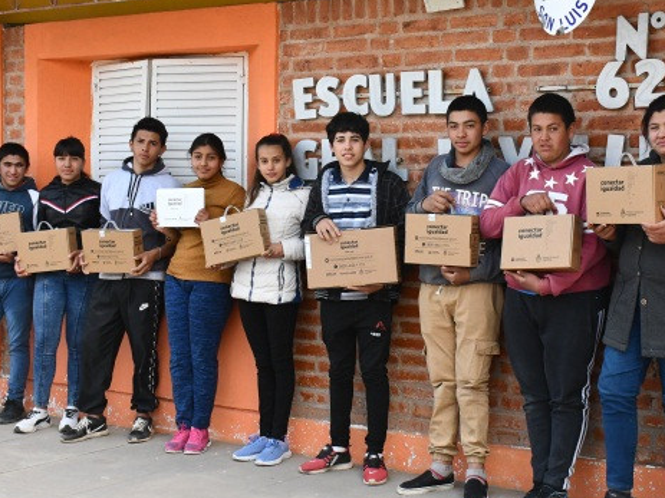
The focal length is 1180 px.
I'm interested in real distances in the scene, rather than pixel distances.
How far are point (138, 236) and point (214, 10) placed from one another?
5.06 ft

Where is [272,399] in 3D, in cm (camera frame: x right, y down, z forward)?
(-36, 89, 700)

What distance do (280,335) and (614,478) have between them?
2.21 meters

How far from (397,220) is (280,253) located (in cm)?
73

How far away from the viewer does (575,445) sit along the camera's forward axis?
18.6ft

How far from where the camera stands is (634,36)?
5.79 meters

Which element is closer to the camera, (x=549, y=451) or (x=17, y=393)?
(x=549, y=451)

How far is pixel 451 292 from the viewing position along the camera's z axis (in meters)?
6.12

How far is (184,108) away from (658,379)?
3734 mm

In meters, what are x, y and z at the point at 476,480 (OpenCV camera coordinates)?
(0.73, 1.18, 5.97)

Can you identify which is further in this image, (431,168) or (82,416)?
(82,416)

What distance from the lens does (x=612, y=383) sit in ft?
18.0

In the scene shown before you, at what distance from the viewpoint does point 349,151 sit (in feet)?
21.1

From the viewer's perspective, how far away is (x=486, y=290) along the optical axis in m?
6.05

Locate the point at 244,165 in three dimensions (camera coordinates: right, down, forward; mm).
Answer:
(-564, -537, 7606)

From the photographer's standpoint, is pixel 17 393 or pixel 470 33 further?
pixel 17 393

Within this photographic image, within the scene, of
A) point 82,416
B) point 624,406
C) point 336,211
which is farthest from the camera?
point 82,416

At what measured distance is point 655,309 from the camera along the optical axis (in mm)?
5315

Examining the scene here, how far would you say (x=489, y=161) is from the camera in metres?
6.09

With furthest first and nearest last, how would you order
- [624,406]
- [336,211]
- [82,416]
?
1. [82,416]
2. [336,211]
3. [624,406]

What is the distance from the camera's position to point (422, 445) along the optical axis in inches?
259

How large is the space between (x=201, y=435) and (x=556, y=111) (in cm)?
303

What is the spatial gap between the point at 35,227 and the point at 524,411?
381 cm
